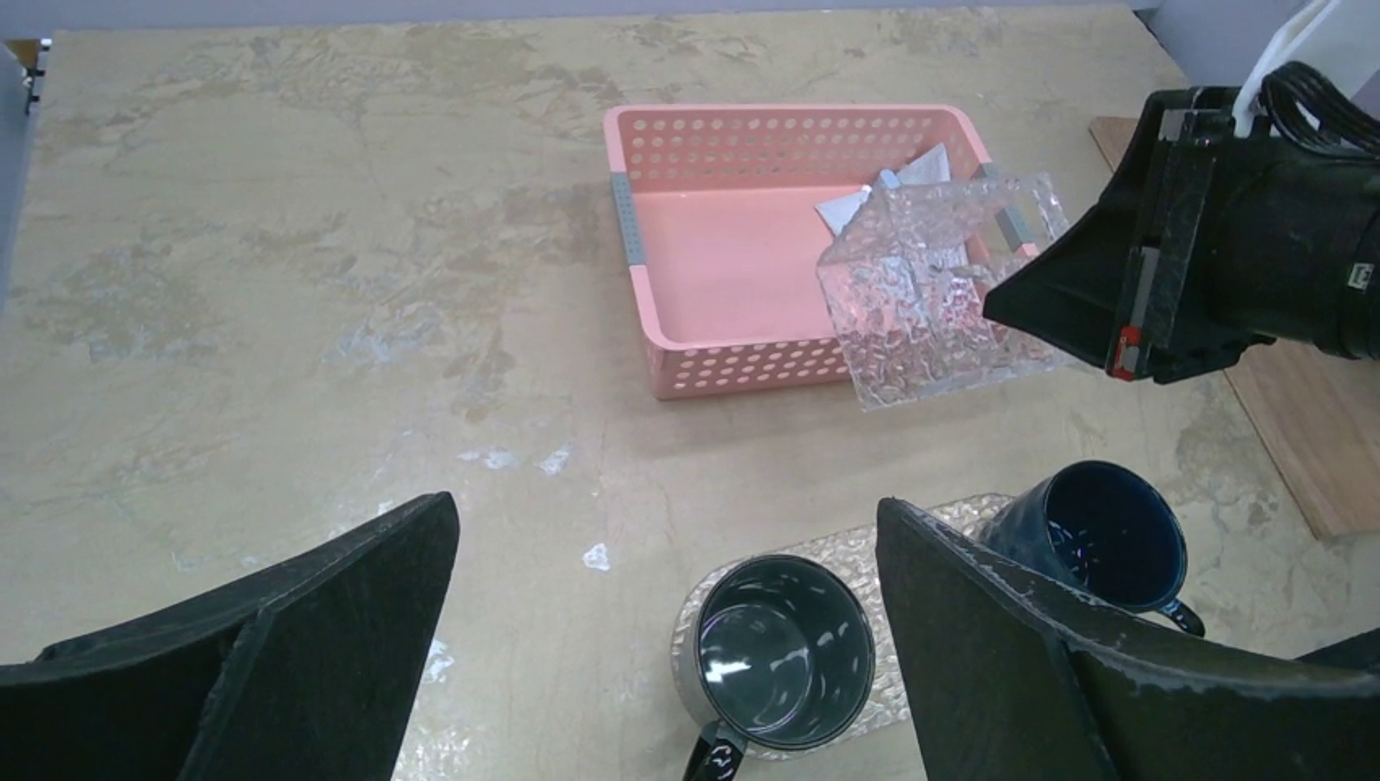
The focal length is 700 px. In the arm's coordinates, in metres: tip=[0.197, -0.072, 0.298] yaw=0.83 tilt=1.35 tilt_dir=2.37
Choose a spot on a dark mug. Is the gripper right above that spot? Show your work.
Dark mug: pixel (783, 666)
Spot straight below the gripper: (608, 684)
Error right in the picture ≈ 0.100 m
Error up in the picture ≈ 0.010 m
Picture right, in the arm's axes = (cos(yaw), sin(yaw)) = (cos(0.83), sin(0.83)) = (0.675, 0.738)
Picture up, in the arm's axes = (-sin(yaw), cos(yaw)) = (-0.738, 0.675)
Move = error right × picture right + error up × picture up = 0.100 × (0.675, 0.738) + 0.010 × (-0.738, 0.675) = (0.060, 0.081) m
Target = tip + move = (0.197, -0.072) + (0.060, 0.081) = (0.257, 0.009) m
Distance to move = √(0.060² + 0.081²) = 0.101 m
Lined up (within 0.02 m)? 0.101 ≥ 0.02, so no
